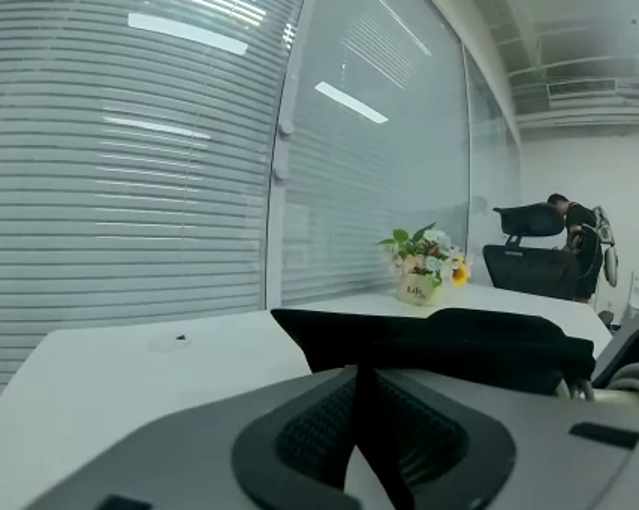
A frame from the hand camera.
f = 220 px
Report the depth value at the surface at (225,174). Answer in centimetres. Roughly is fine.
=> About 41cm
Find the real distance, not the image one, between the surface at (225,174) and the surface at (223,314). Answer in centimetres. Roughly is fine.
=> About 27cm
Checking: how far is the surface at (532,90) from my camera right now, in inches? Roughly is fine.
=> About 68in
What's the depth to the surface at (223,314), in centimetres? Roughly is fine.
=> About 43cm
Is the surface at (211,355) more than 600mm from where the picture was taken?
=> No
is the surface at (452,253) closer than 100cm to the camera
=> Yes
